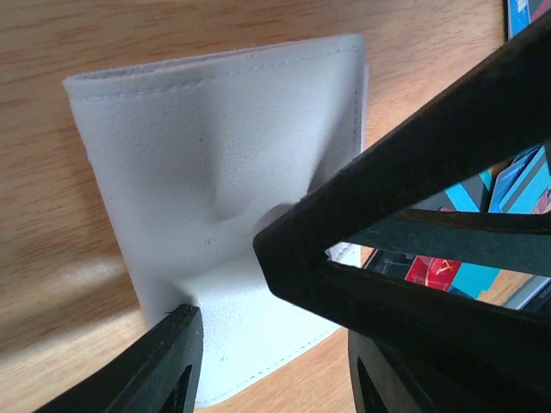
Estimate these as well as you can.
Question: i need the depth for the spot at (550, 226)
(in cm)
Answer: Around 8.2 cm.

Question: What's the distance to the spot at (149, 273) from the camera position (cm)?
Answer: The depth is 8.4 cm.

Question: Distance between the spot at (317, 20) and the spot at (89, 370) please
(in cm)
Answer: About 12.1 cm apart.

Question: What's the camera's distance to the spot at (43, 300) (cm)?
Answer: I'd say 8.3 cm.

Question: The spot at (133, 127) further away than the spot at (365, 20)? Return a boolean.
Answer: false

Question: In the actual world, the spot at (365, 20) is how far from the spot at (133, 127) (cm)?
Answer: About 8.1 cm.

